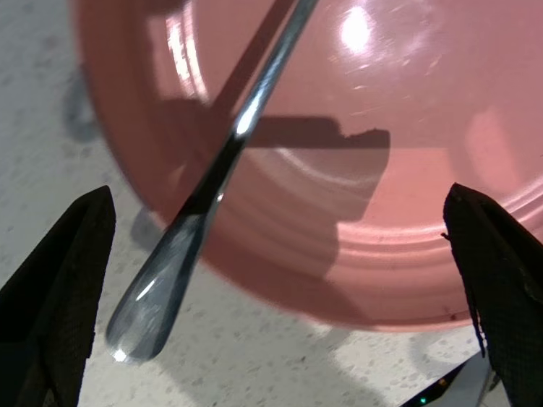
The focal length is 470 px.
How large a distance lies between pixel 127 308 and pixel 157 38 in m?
0.084

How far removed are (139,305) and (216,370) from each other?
0.077 metres

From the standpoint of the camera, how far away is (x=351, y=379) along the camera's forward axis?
21.5 cm

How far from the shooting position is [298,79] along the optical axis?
0.511 ft

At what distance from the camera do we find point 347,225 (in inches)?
6.94

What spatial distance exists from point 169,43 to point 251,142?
4.1cm

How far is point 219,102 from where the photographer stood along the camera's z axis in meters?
0.154

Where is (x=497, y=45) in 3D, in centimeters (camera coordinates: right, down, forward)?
(7.1, -5.0, 15.8)

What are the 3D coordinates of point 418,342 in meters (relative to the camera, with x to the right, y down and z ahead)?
(0.063, 0.060, 0.208)

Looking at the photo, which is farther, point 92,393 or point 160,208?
point 92,393

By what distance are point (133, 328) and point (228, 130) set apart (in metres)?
0.072

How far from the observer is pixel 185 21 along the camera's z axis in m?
0.143

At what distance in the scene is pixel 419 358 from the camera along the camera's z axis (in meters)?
0.212

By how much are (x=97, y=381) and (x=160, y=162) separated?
0.119 metres

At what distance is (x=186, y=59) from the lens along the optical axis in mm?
147

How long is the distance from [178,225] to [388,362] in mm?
124

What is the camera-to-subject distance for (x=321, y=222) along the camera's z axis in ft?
0.572

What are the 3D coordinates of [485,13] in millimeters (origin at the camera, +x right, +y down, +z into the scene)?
(65, -58, 154)

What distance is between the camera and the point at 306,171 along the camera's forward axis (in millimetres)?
168
